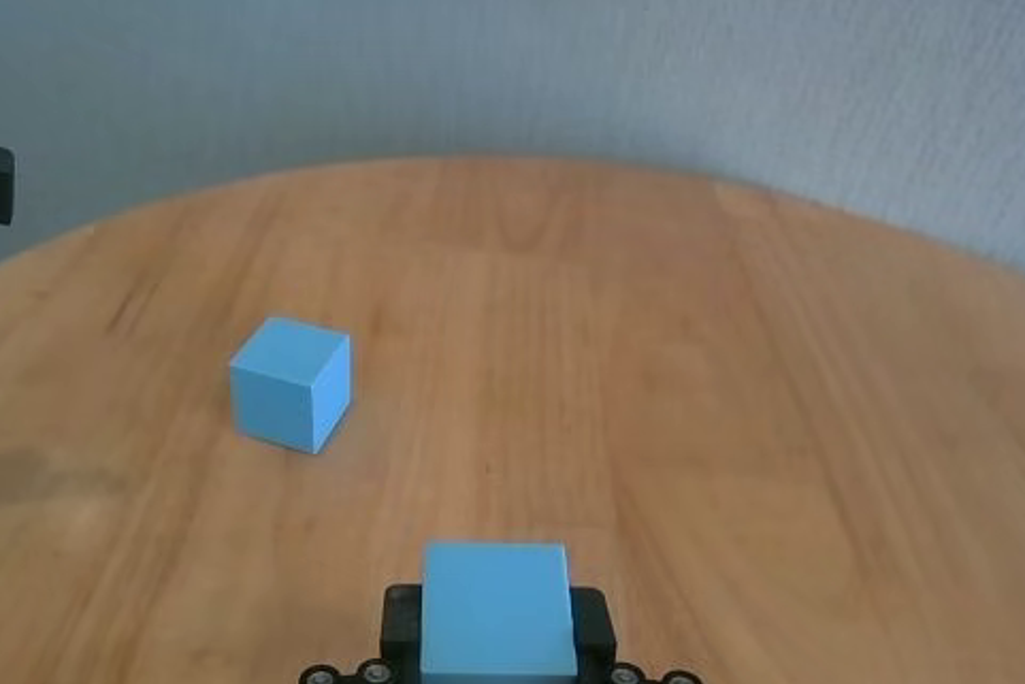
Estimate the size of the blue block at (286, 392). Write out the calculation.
Actual span ≈ 4.1 cm
Edges: (274, 441), (305, 323)
Span in the image = √((305 − 274)² + (441 − 323)²) = 122 px
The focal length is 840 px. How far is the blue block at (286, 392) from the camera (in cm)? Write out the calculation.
Depth = focal length × actual span ÷ span in the image = 840 × 4.1 ÷ 122 = 28.2 cm
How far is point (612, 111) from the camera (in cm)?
49.9
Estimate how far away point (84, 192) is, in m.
0.824
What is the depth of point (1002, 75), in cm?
38.7
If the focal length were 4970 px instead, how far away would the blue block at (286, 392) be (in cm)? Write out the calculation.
Depth = focal length × actual span ÷ span in the image = 4970 × 4.1 ÷ 122 = 167.0 cm
